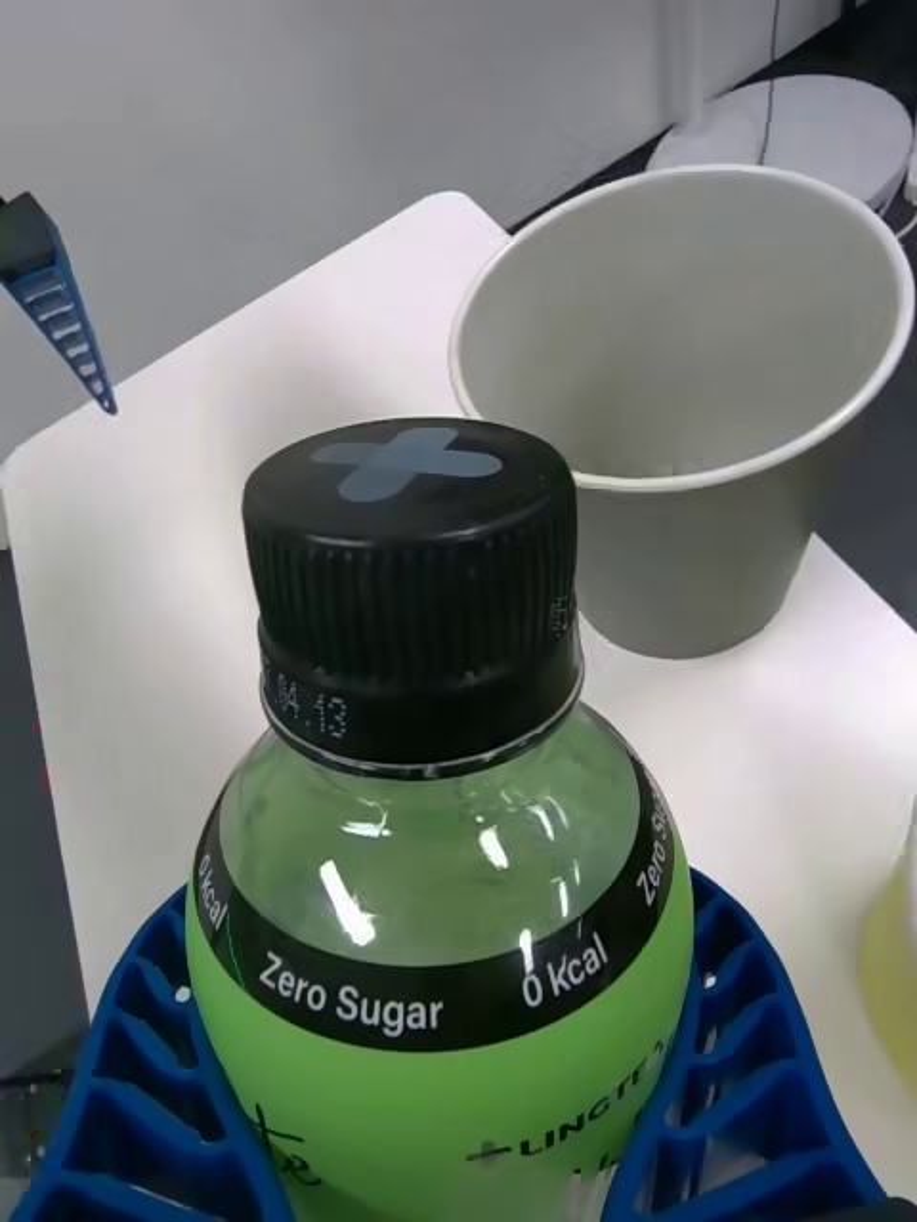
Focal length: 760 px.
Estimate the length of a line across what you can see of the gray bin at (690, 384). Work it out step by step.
Actual size ≈ 19.7 cm
Edge pixels: (469, 292), (825, 465)
Apparent size = √((825 − 469)² + (465 − 292)²) = 396 px
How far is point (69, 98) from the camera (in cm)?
129.5
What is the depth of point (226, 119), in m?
1.43
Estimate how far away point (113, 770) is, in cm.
59.4
